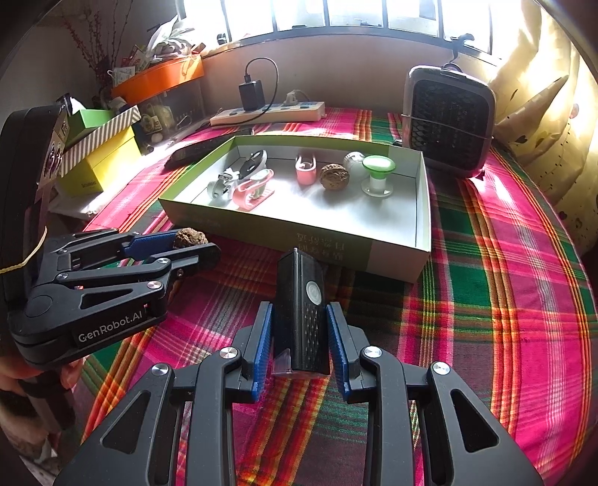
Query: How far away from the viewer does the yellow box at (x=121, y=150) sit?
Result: The yellow box at (x=121, y=150) appears at a camera distance of 14.7 in.
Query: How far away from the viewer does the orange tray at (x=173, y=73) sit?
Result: The orange tray at (x=173, y=73) appears at a camera distance of 14.8 in.
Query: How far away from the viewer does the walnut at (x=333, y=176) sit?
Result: The walnut at (x=333, y=176) appears at a camera distance of 8.2 in.
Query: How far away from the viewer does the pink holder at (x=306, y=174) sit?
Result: The pink holder at (x=306, y=174) appears at a camera distance of 9.0 in.
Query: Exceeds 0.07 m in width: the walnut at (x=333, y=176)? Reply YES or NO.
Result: NO
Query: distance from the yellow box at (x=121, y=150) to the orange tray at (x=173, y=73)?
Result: The distance separating the yellow box at (x=121, y=150) and the orange tray at (x=173, y=73) is roughly 9.0 in.
